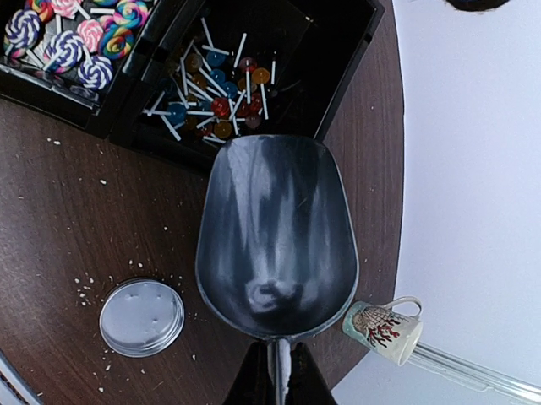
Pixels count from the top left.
Tell me if the metal scoop at [275, 245] is beyond 6 cm from the camera.
Answer:
yes
In terms of distance to the camera, which is greater: the patterned mug at [380, 322] or the small ball lollipops at [215, 105]?
Answer:
the patterned mug
Is point [62, 113] set back farther from the camera than the round metal lid at [141, 317]?
Answer:
no
What's the range from the camera to the desk at [51, 211]?
Answer:
17.6 cm
Estimate depth: point [135, 321].
Answer:
23.9 cm
How far into the scene is point [223, 182], counting from the camera?
Answer:
12.1 cm
From where this photo was taken, how far away is point [65, 277]?
Answer:
19.0 cm
